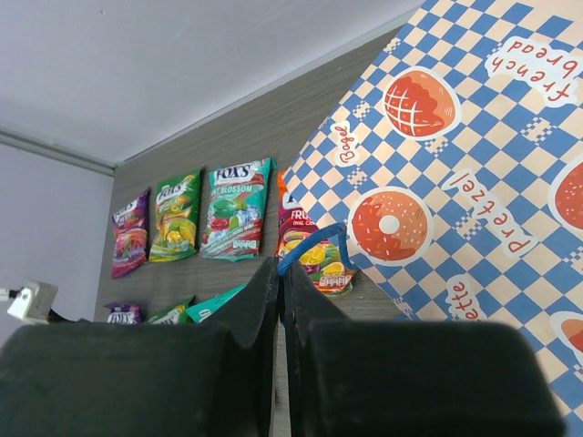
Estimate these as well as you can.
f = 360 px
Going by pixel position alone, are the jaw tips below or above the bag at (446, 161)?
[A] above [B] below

[B] below

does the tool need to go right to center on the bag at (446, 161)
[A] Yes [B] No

[A] Yes

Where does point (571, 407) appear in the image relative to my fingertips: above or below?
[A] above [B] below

[B] below

